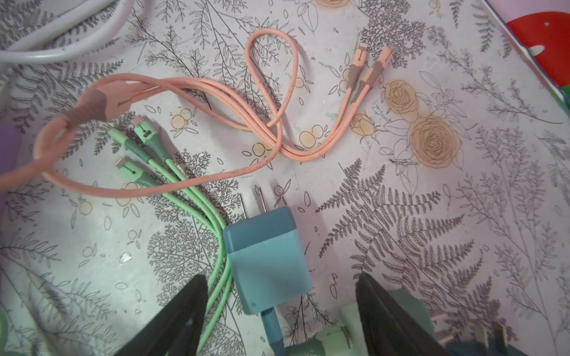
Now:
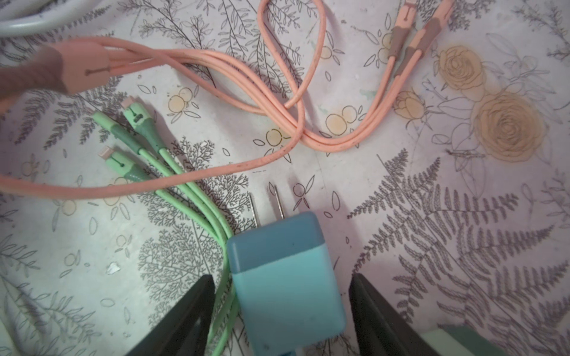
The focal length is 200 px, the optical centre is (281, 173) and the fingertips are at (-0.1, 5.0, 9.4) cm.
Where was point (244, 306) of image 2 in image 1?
[237, 276]
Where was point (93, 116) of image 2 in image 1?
[108, 131]
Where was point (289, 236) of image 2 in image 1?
[270, 224]
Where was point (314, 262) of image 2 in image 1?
[289, 242]
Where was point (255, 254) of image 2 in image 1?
[244, 237]
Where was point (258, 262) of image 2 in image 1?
[247, 243]
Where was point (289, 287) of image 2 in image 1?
[271, 261]
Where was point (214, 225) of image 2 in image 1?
[211, 220]
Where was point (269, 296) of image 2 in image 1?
[256, 268]
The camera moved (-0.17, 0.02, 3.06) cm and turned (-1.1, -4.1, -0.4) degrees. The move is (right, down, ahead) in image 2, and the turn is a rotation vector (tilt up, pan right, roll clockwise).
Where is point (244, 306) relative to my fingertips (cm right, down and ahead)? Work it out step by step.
In image 1: (237, 276)
Lens distortion: small
Without the rotation = (237, 276) rotated by (1.1, 4.1, 0.4) degrees = (251, 270)
Shift in y = 270 − 306 = -36 px
Pixels from centre = 270 − 173 = 97 px
Depth = (focal length × move down − pixels from centre × move ahead) / shift = (200 × 0.02 − 97 × 3.06) / (-36) = (4 − 296.82) / (-36) = -292.82 / (-36) = 8.1 cm
Right of the camera ≈ -1.5 cm
Down from the camera ≈ 5.1 cm
From the fingertips = (right, down, depth) − fingertips = (-1.5, 5.1, 8.1) − (-0.1, 5.0, 9.4) = (-1.4, 0.1, -1.3) cm
Between the fingers? yes
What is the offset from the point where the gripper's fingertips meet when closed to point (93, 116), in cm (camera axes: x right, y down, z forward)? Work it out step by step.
In image 1: (108, 131)
Lens distortion: small
Without the rotation = (108, 131) rotated by (1.1, 4.1, 0.4) degrees = (131, 128)
Shift in x = 131 − 93 = 38 px
Pixels from centre = 131 − 281 = -150 px
Depth = (focal length × move right − pixels from centre × move ahead) / shift = (200 × (-0.17) − (-150) × 3.06) / 38 = (-34 − (-459)) / 38 = 425 / 38 = 11.2 cm
Right of the camera ≈ -10.6 cm
Down from the camera ≈ -3.0 cm
From the fingertips = (right, down, depth) − fingertips = (-10.6, -3.0, 11.2) − (-0.1, 5.0, 9.4) = (-10.5, -8.0, 1.8) cm
Between the fingers? no
